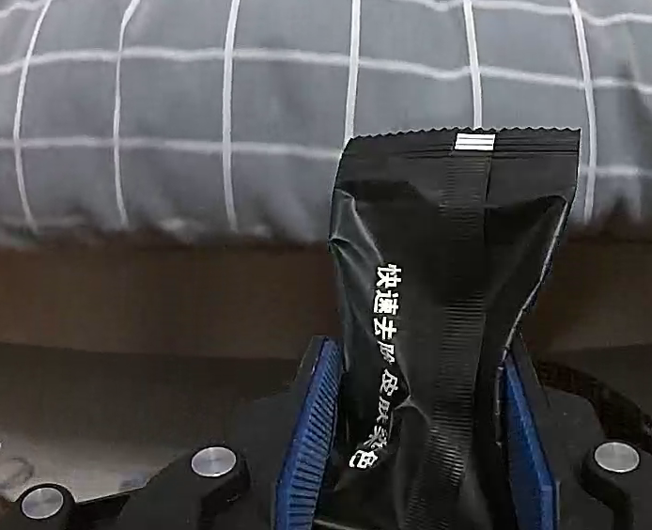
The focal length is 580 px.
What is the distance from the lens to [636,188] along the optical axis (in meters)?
0.214

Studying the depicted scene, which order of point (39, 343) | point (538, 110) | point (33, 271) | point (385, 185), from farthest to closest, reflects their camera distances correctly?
point (39, 343)
point (33, 271)
point (538, 110)
point (385, 185)

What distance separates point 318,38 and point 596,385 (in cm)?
33.8

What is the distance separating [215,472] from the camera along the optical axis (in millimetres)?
79

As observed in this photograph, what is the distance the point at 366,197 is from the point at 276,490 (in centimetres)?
7.6

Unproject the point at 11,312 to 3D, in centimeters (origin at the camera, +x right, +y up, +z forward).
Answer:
(-23.5, -3.9, 38.4)

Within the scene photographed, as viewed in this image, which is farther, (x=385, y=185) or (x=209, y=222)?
(x=209, y=222)

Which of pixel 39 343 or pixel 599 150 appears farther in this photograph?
pixel 39 343

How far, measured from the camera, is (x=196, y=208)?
234mm

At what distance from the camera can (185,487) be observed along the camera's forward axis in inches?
3.00

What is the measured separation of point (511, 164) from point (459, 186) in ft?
0.041

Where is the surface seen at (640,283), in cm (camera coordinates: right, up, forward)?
(19.1, -1.4, 31.8)

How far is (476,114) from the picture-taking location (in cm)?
21.1

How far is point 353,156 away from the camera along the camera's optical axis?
0.467 ft

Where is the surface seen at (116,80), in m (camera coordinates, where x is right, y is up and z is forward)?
(-0.088, 0.073, 0.218)

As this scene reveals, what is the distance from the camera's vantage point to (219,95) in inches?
8.52

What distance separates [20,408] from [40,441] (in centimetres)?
5.6

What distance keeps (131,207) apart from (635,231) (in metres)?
0.219

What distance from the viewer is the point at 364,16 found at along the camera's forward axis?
0.715 feet

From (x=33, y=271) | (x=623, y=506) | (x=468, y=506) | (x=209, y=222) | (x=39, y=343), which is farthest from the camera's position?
(x=39, y=343)

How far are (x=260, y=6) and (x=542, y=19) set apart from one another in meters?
0.119

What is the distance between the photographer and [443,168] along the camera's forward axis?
12.9cm

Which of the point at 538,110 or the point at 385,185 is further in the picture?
the point at 538,110
